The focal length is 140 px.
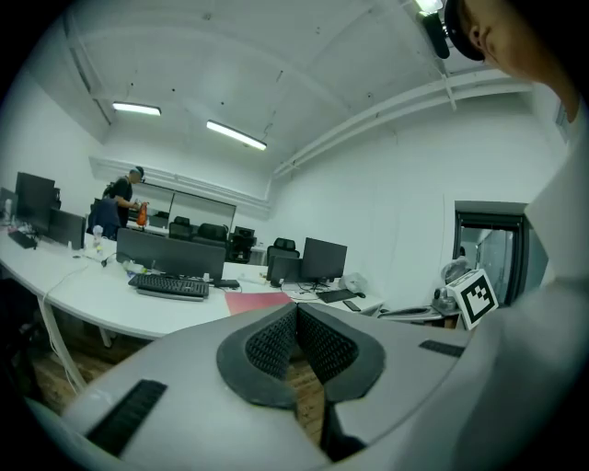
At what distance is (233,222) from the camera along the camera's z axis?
382.0cm

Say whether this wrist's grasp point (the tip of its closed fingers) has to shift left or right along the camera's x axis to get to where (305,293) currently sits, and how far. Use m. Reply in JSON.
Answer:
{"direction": "right", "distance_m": 0.070}

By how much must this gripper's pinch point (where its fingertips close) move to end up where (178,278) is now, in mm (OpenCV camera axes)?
(-736, 217, 578)

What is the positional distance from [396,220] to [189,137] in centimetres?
466.7

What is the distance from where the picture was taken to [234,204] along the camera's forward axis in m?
3.804

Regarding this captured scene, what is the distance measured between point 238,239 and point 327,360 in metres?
3.293

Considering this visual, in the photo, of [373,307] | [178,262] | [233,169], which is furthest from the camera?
[233,169]

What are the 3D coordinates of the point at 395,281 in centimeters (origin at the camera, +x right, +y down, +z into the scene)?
(101.8, 48.4, 120.4)

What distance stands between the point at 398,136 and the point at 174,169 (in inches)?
178.62

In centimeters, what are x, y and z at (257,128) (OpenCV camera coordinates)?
(-85.5, -237.2, 258.5)

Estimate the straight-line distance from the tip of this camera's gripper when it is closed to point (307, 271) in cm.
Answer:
114.8

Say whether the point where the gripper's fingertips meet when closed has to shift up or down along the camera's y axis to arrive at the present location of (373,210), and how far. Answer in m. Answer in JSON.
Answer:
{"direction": "up", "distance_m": 0.358}

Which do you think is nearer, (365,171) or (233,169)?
(365,171)

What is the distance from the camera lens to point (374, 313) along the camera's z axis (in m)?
1.198

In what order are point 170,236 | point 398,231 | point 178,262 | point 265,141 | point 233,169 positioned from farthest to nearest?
point 233,169 → point 265,141 → point 170,236 → point 398,231 → point 178,262

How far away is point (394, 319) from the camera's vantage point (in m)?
0.170

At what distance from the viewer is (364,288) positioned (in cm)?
137.8

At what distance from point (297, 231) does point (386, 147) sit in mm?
2110

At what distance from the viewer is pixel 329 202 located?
2244 mm

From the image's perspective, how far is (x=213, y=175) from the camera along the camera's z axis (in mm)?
3111

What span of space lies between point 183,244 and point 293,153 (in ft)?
10.788

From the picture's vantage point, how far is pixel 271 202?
13.512ft

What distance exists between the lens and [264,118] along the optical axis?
2.295 m

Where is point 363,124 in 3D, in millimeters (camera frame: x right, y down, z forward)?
(936, -1515, 1495)

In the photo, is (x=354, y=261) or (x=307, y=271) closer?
(x=307, y=271)

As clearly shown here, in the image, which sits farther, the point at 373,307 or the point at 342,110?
the point at 342,110

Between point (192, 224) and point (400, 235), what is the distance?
449.6cm
